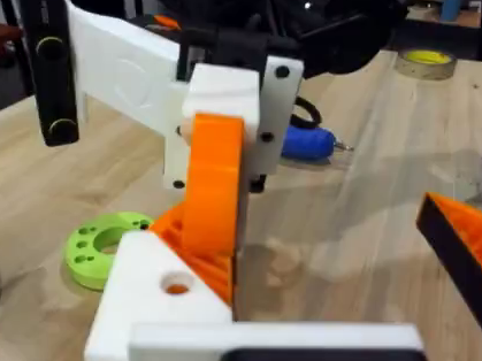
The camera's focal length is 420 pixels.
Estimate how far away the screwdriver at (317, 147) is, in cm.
51.2
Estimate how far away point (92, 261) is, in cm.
36.4
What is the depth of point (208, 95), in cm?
17.9
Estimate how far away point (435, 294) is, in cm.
35.7
